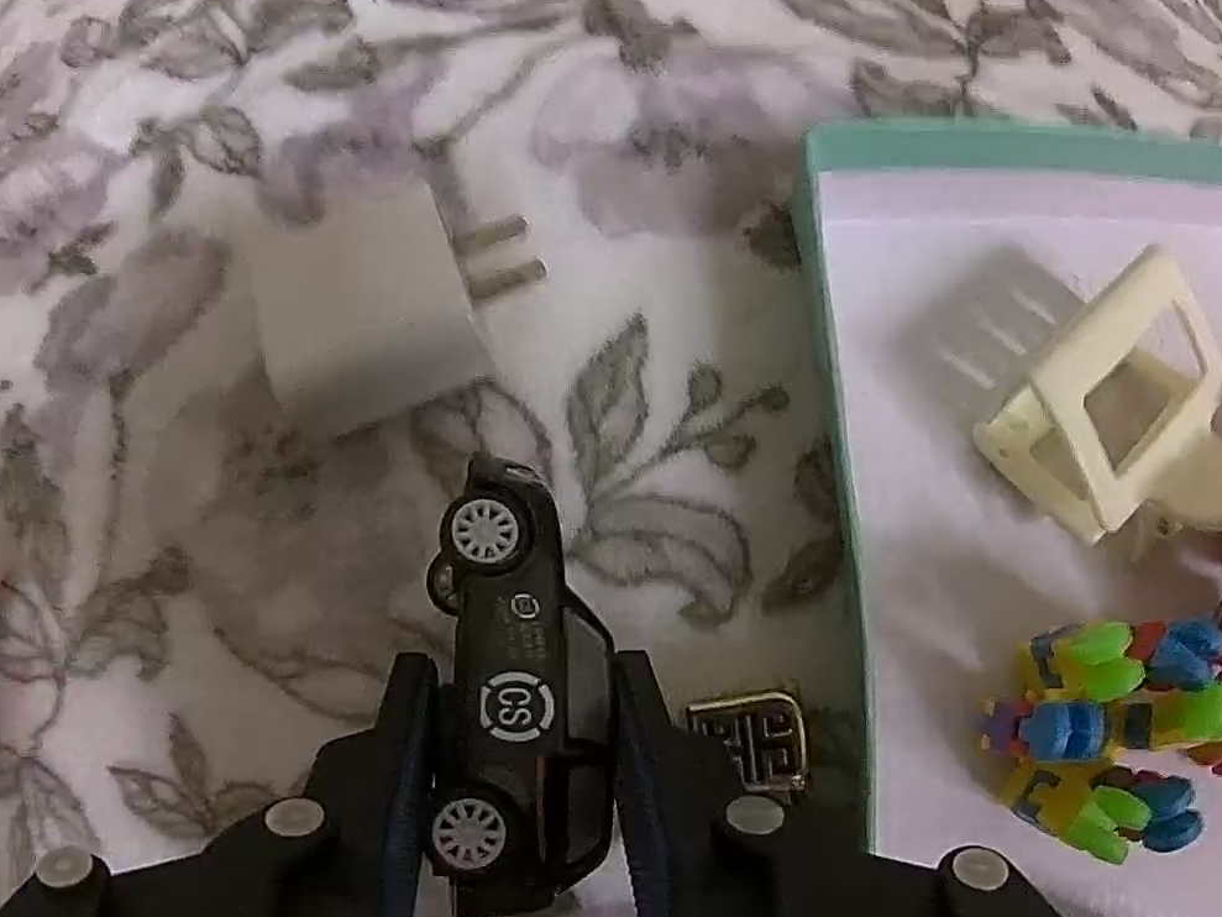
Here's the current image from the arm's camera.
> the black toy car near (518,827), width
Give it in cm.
2.4 centimetres
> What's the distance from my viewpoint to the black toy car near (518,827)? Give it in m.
0.092 metres
